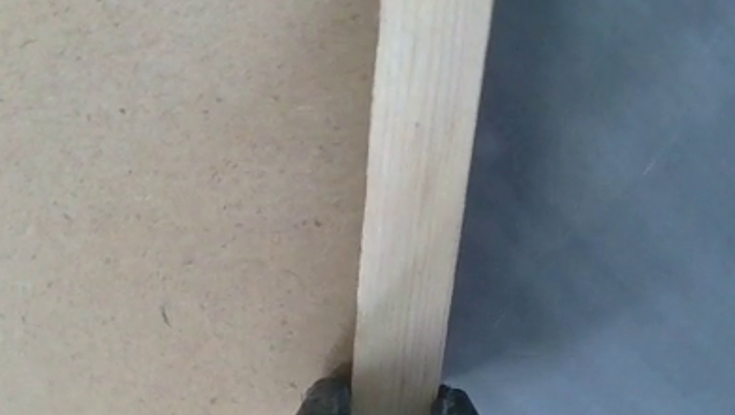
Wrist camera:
How far apart are the spot at pixel <476, 389> and the spot at pixel <549, 367> in real space, point to point? Report lengths in mm. Use a full sentence.
Measured point to point, the spot at pixel <476, 389> and the spot at pixel <549, 367> are 15mm apart.

Let me check the distance from the spot at pixel <408, 215> to the spot at pixel <734, 68>. Report lengths in mm. Use a full sentence.
distance from the spot at pixel <408, 215> to the spot at pixel <734, 68> is roughly 56mm

Camera distance of the spot at pixel <222, 186>? Report lengths in mm. Use a full sentence.
Relative to the camera, the spot at pixel <222, 186> sits at a depth of 142mm.

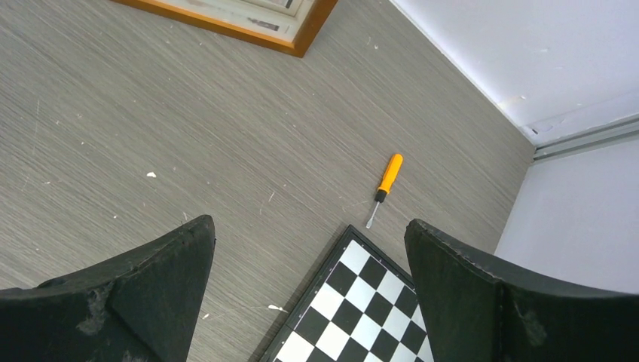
How far apart are the spot at pixel <475, 322> and the spot at pixel <448, 317> in real space, point to point? Report lengths in mm. Use a full sentence.
Measured point to point, the spot at pixel <475, 322> and the spot at pixel <448, 317> are 18mm apart.

Let me check the distance from the spot at pixel <267, 342> to the spot at pixel <344, 22>. Report lengths in mm. Use a full sentence.
distance from the spot at pixel <267, 342> to the spot at pixel <344, 22> is roughly 511mm

Camera distance of the spot at pixel <65, 283>? Report lengths in mm. Use a full sentence.
Relative to the camera, the spot at pixel <65, 283> sits at a depth of 74mm.

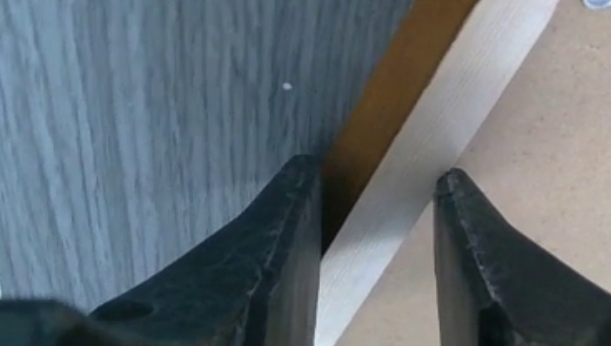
How far apart are the spot at pixel <493, 330> and the spot at pixel <418, 47> in real space, point to point? Report lengths in mm. Use a full sentence.
Measured point to point, the spot at pixel <493, 330> and the spot at pixel <418, 47> are 74mm apart.

Let me check the distance from the spot at pixel <488, 145> to the spot at pixel <598, 120>. Report lengths in mm. Use a full sentence.
distance from the spot at pixel <488, 145> to the spot at pixel <598, 120> is roughly 25mm

Camera distance of the spot at pixel <257, 225>? Report lengths in mm. Use a full sentence.
Relative to the camera, the spot at pixel <257, 225> sits at a depth of 109mm.

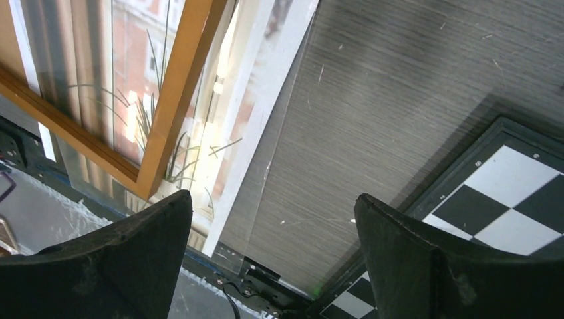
How far apart are the spot at pixel <423, 76> and the spot at pixel <385, 253> in real space, point to point? Report lengths in mm. Use a full sentence.
Measured point to point, the spot at pixel <423, 76> and the spot at pixel <385, 253> are 137mm apart.

Let me check the distance from the spot at pixel <415, 74> to the spot at pixel <130, 232>. Report lengths in mm. Use a full sentence.
distance from the spot at pixel <415, 74> to the spot at pixel <130, 232> is roughly 191mm

Camera distance of the spot at pixel <269, 32>? Report lengths in mm. Use a full sentence.
Relative to the camera, the spot at pixel <269, 32> sits at a depth of 214mm.

